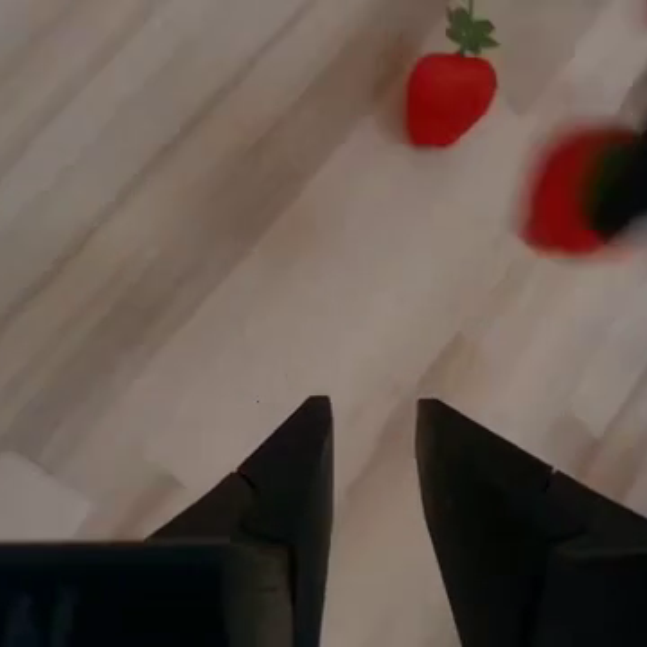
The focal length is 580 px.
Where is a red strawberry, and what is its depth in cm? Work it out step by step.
Position in the image: (453, 78)
Endpoints: (421, 60), (490, 102)
Span in the image = √((490 − 421)² + (102 − 60)²) = 81 px
Physical span ≈ 3.6 cm
Distance from the camera = focal length × physical span / span in the image = 580 × 3.6 / 81 = 25.8 cm
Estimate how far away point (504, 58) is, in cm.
29.8
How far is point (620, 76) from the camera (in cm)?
33.8
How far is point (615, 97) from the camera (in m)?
0.34
